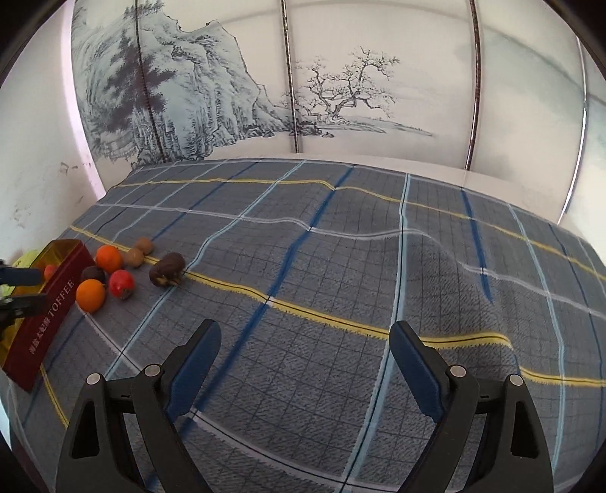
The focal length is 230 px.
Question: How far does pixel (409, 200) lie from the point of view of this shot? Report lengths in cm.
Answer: 30.4 centimetres.

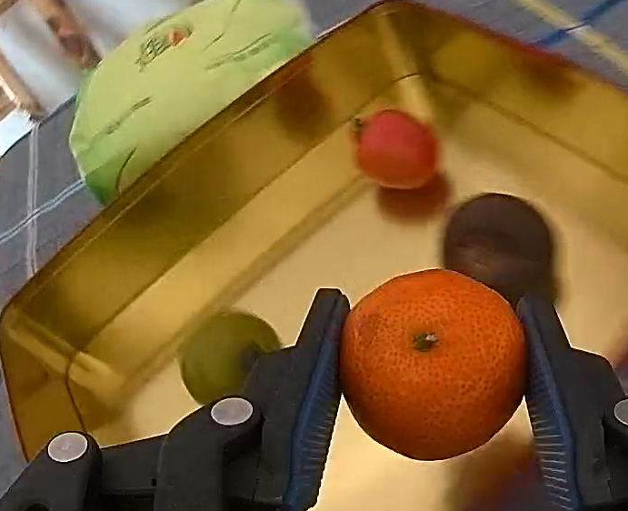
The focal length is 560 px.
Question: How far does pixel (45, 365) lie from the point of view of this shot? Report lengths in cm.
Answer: 23.1 centimetres.

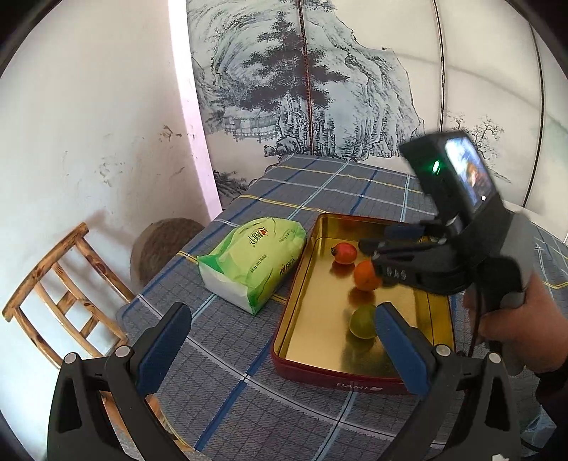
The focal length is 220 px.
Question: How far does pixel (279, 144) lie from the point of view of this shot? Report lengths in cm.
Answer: 81.7 centimetres.

